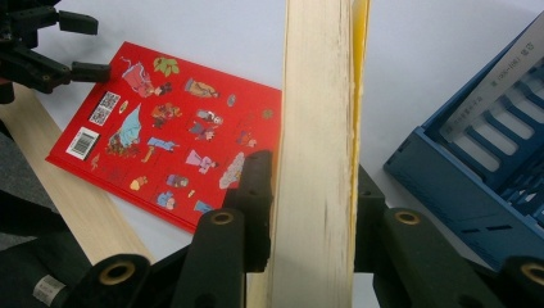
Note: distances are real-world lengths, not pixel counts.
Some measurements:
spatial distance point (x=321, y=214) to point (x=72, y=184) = 14.7 in
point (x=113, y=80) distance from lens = 13.4 in
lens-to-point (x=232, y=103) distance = 12.2 in
